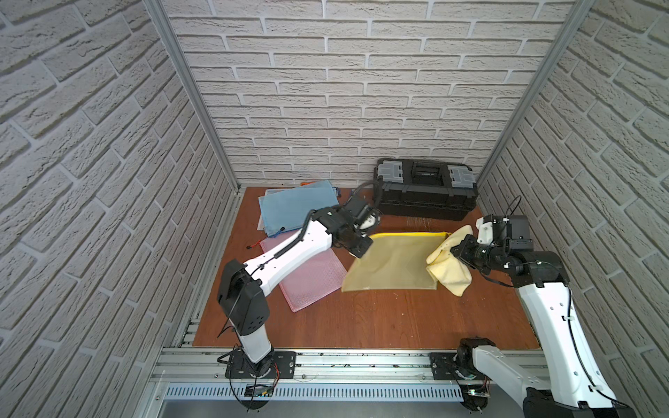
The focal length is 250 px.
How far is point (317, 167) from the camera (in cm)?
117.5
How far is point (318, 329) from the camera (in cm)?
82.6
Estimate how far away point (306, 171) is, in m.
1.211
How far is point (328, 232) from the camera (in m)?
0.536
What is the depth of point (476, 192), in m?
0.989
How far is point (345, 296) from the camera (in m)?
0.883
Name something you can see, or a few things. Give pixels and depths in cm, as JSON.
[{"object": "black plastic toolbox", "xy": [430, 189], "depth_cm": 99.0}]
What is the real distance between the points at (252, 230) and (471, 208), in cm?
92.5
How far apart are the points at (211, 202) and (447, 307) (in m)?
0.999
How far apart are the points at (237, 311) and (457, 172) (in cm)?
94.3
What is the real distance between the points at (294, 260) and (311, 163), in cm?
74.5
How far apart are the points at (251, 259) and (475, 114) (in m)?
0.974
